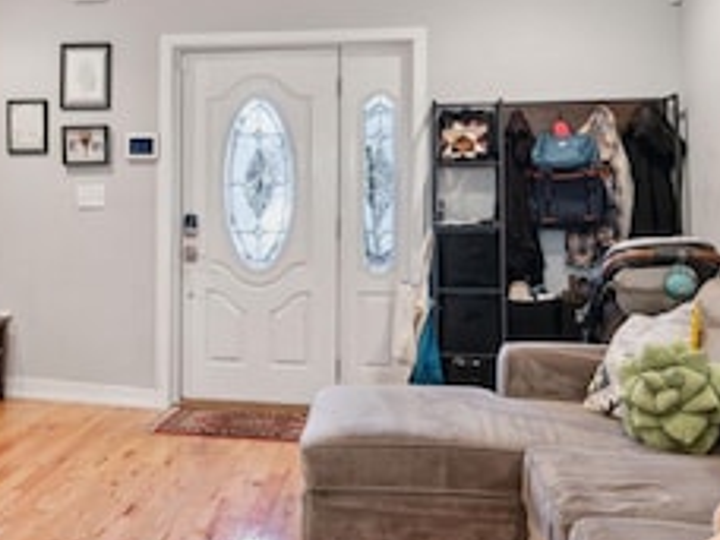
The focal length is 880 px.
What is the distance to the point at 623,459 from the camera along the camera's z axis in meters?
2.69

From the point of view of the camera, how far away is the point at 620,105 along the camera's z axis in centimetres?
462

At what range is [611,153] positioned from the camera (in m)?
4.49

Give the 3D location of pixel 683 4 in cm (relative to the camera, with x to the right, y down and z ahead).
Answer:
(154, -132, 459)

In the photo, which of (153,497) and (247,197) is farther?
(247,197)

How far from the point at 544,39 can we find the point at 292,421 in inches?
93.3

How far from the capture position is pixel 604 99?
4.67 metres

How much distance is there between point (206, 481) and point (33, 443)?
3.26 feet

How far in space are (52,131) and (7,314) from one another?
109 centimetres

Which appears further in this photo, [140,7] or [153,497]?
[140,7]

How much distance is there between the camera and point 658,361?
2938mm

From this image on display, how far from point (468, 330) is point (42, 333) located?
93.4 inches

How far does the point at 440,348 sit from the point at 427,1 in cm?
181

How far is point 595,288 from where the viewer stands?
4.07 m

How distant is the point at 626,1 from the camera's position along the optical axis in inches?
183

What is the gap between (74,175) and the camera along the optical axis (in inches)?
189

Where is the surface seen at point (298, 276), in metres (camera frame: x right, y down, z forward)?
(-0.37, 0.02, 4.88)

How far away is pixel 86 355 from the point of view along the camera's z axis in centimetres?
489

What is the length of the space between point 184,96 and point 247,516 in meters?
2.45

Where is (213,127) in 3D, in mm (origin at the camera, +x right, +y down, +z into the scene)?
(-843, -803, 4816)
